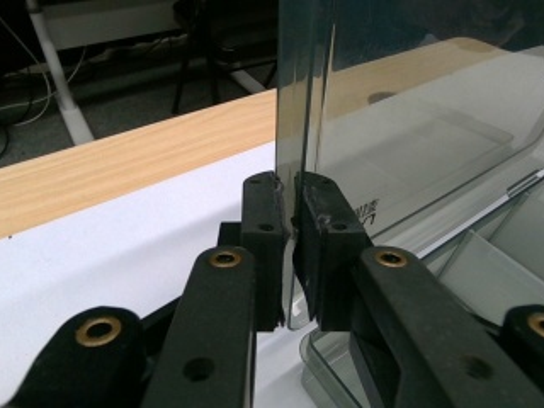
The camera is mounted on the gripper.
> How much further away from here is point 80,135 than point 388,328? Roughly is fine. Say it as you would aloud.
one hundred twenty-three centimetres
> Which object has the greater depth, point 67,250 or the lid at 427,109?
point 67,250
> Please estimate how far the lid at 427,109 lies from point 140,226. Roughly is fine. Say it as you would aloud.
sixteen centimetres
